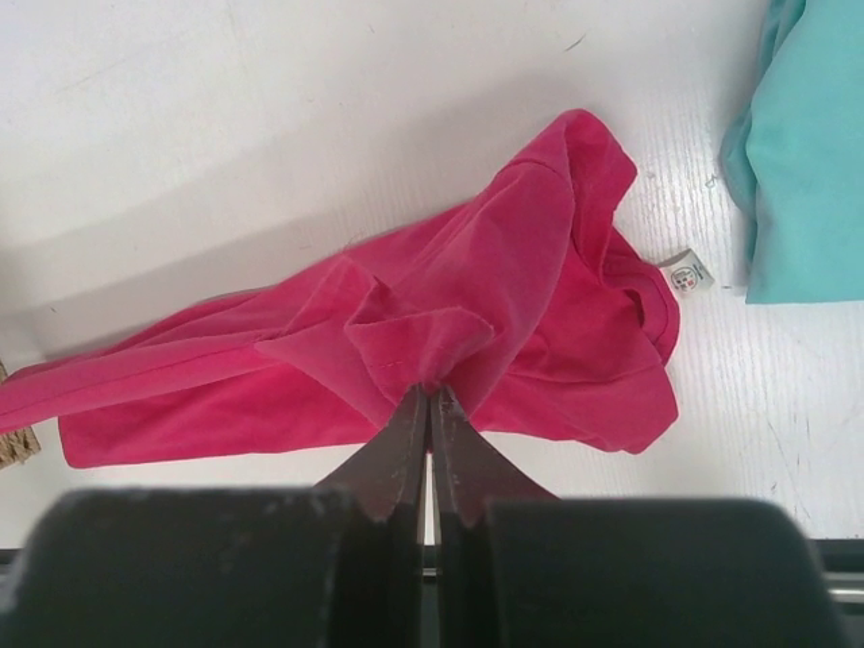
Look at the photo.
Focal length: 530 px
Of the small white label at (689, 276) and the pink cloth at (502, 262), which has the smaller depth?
The pink cloth.

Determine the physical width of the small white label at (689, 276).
23 mm.

